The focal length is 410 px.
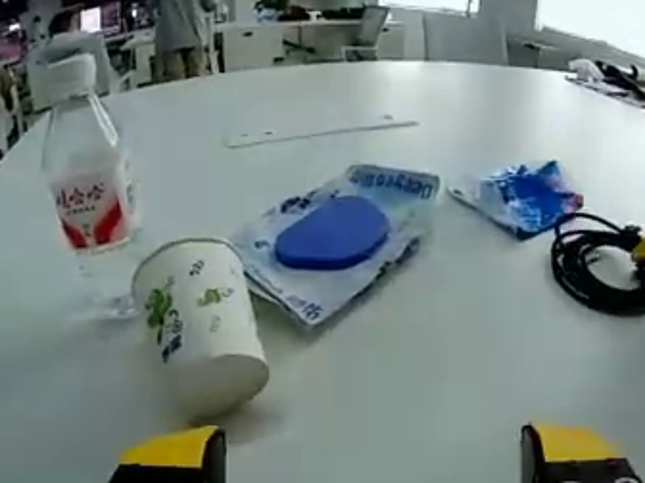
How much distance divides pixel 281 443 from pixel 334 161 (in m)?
0.357

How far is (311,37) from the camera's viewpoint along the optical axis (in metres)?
3.466

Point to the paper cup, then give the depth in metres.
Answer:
[202, 324], 0.188 metres

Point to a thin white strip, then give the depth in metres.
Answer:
(319,131), 0.578 metres

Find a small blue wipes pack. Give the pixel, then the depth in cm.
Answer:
(523, 200), 38.4 cm

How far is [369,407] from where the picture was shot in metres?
0.208

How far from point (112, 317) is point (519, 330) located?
289 mm

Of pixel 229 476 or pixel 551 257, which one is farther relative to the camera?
pixel 551 257

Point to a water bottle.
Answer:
[89,188]

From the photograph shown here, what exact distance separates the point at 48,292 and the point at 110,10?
322.5cm

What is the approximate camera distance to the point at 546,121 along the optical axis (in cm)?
68.7

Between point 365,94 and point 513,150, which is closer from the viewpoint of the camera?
point 513,150

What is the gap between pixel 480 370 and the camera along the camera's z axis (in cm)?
22.3

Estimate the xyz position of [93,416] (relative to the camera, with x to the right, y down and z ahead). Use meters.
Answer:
(-0.141, 0.102, 0.198)

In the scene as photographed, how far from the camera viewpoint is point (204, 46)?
8.426 ft

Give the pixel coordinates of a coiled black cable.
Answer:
[603, 265]

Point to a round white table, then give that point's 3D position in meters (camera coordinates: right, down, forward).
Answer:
(381, 430), at (0.029, 0.099, 0.195)

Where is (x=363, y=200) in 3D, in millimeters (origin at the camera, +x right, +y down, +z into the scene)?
(38, -39, 378)

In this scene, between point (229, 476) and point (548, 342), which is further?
point (548, 342)

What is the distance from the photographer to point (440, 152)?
1.683ft

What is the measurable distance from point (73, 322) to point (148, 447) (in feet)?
0.726

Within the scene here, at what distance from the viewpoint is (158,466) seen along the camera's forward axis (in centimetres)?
8.5

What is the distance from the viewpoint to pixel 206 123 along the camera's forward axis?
2.085 feet
